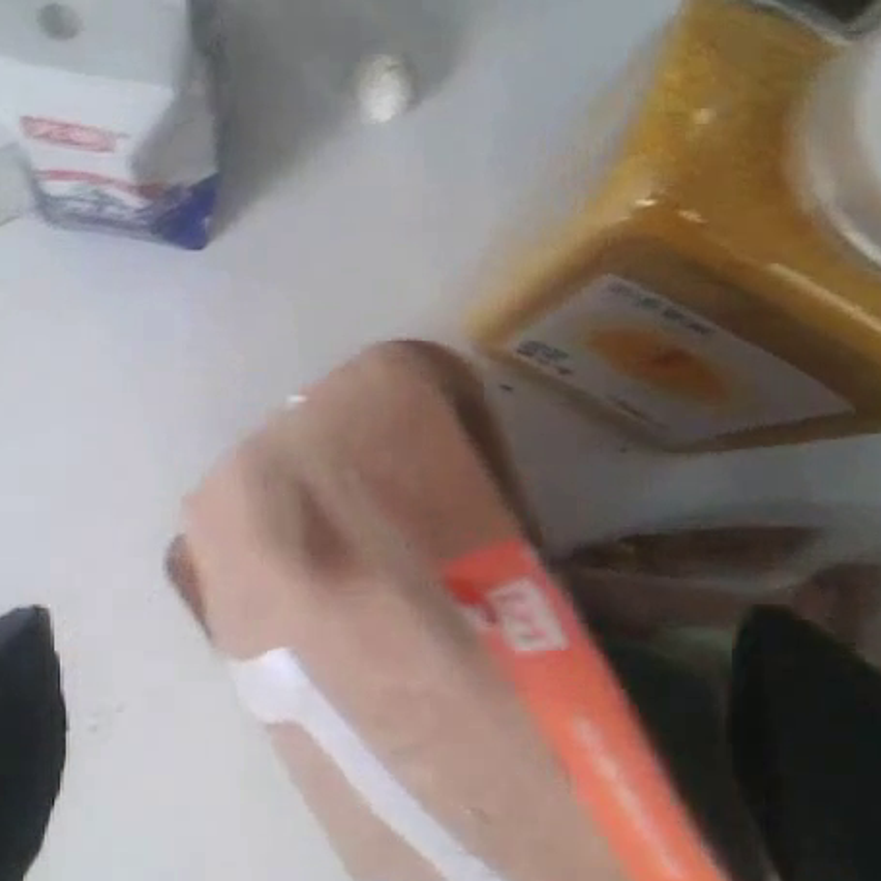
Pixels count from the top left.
Distance from the claw tips to the bottle @ x=740, y=254 is estimated at 10 cm.
